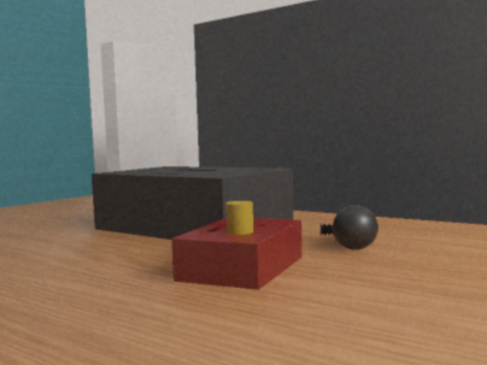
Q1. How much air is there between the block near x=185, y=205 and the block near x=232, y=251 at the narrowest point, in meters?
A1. 0.025

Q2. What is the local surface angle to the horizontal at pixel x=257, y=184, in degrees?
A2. 90

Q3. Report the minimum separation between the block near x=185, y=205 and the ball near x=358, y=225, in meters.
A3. 0.094

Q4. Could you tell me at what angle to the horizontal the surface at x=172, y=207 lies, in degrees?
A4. 90

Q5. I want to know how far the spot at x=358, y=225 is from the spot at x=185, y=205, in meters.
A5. 0.184

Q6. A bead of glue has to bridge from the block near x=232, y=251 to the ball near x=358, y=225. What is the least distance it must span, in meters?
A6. 0.039

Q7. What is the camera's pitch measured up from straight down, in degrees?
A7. 85

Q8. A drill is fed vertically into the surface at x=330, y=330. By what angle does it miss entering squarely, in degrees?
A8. 0

